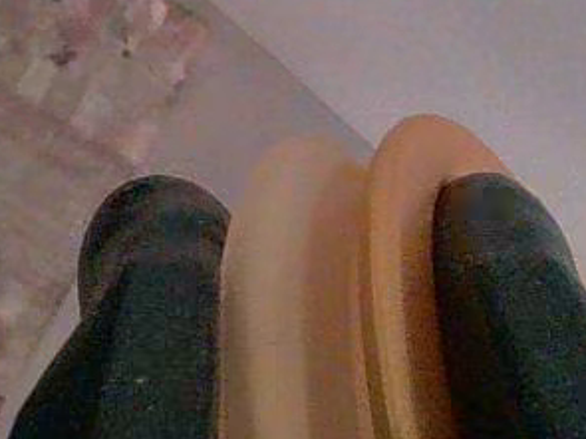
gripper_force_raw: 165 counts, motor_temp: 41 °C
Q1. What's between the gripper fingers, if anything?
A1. A smooth, rounded tan-orange object

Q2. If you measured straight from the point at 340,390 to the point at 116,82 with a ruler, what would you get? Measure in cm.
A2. 62.6

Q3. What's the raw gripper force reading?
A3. 165 counts

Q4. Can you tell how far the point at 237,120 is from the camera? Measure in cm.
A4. 67.4

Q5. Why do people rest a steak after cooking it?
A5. Resting lets the juices settle back into the meat so fewer run out when it's cut.

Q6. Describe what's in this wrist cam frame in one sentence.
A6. Two dark, rounded gripper fingers are on either side of a smooth tan-orange object with rounded edges, with a plain pale surface and a mottled pinkish area behind.

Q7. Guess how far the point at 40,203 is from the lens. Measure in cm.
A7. 65.4

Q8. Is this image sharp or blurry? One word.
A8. Blurry

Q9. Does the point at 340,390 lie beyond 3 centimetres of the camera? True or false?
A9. True

